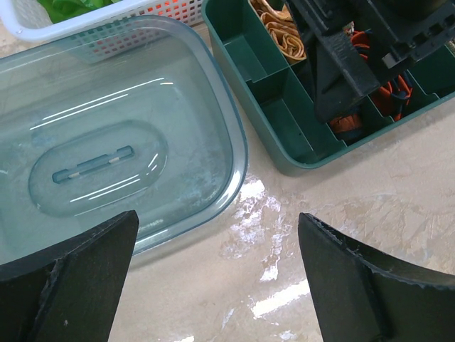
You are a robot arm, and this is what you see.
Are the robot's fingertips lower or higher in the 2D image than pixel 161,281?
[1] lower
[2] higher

2

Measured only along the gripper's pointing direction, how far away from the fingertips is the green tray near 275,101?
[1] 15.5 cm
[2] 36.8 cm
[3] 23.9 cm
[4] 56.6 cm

3

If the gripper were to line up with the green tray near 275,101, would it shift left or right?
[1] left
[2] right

2

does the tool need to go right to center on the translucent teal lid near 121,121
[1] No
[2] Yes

1

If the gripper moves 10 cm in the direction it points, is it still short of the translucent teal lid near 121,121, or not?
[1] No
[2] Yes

2

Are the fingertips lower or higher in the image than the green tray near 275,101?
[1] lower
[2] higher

1

